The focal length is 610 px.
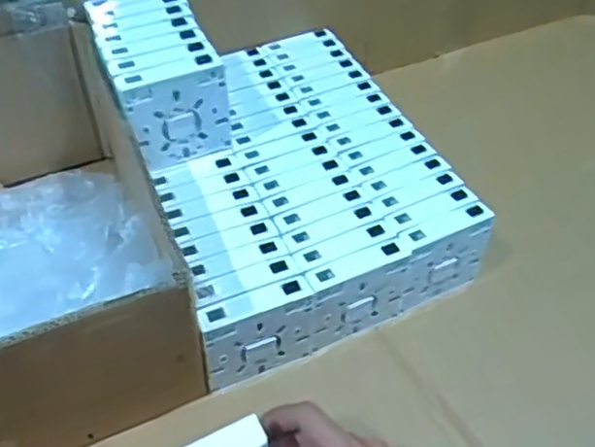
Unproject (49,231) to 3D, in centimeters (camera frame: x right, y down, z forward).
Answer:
(-21.9, 0.7, 54.1)

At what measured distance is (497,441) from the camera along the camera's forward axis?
0.462m

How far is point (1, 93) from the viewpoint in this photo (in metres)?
0.568

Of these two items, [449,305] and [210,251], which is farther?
[449,305]

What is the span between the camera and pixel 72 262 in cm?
50.0

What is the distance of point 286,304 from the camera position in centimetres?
44.5

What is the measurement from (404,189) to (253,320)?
0.178 metres

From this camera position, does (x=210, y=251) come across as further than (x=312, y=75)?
No

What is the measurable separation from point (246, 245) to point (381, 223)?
0.112 meters

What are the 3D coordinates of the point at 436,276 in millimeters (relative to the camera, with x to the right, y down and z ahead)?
(120, 46, 530)

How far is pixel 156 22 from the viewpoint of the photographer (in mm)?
534

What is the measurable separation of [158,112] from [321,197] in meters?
0.151

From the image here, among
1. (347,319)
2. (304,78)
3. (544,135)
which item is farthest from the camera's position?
(544,135)

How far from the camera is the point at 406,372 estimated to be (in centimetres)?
50.6

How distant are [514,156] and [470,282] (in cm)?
53.1

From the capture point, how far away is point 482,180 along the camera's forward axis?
1078 millimetres

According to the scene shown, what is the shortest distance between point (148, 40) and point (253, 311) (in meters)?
0.247

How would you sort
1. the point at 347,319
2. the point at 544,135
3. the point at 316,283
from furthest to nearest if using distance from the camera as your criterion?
the point at 544,135
the point at 347,319
the point at 316,283

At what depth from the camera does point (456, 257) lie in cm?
52.4

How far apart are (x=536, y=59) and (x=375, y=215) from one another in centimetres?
54.2

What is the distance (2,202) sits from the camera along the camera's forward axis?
0.594 m

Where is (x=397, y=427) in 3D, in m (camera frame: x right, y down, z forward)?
(0.076, 0.154, 0.465)

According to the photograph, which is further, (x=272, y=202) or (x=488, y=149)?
(x=488, y=149)
